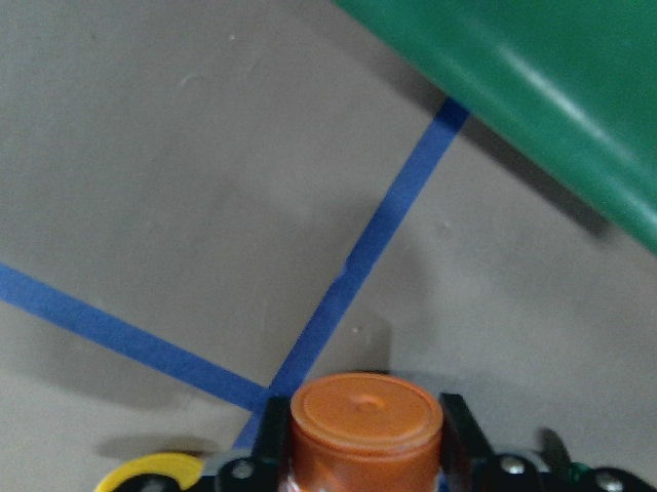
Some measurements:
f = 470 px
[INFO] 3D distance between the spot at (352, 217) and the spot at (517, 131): 7.1 cm
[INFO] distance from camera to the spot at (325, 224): 16.0 cm
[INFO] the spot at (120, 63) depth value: 13.7 cm
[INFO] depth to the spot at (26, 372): 14.7 cm
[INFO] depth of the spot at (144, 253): 14.9 cm
